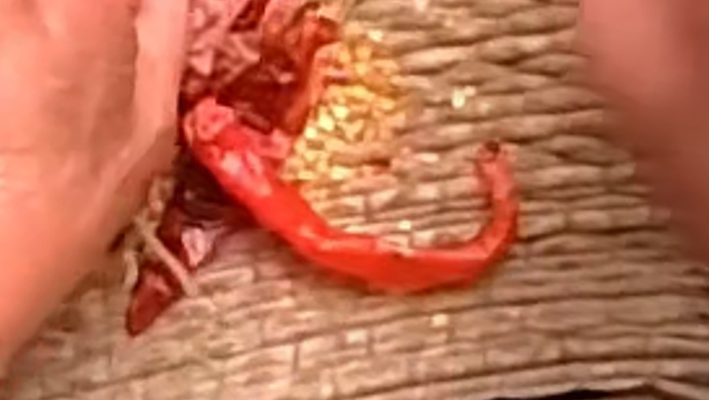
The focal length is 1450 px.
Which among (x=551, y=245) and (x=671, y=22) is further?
(x=551, y=245)

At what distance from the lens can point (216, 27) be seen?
1.164 ft

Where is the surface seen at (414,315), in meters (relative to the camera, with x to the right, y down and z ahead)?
(0.015, 0.030, 0.373)

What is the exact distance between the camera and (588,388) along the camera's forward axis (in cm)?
37.5

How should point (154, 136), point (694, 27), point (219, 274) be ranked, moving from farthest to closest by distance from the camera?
point (219, 274) > point (154, 136) > point (694, 27)

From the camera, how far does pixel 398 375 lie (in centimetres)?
37.2

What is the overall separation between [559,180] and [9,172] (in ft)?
0.49

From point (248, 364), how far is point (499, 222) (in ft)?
0.24

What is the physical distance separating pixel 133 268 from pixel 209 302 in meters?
0.02

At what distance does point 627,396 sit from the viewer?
1.237ft

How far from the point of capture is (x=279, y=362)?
0.37 m

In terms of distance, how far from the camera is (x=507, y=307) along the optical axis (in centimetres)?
37.3

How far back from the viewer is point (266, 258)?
37.1 cm

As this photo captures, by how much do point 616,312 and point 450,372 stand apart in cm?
4.4

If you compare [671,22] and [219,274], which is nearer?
[671,22]

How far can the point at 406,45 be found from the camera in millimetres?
374

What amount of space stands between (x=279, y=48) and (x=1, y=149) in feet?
0.33

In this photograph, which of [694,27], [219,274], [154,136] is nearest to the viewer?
[694,27]

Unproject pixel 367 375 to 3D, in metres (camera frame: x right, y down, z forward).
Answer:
(0.003, 0.045, 0.371)

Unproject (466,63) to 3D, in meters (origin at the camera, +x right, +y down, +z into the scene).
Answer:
(0.028, -0.035, 0.372)

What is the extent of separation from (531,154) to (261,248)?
7.2cm

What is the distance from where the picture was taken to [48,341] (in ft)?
1.19
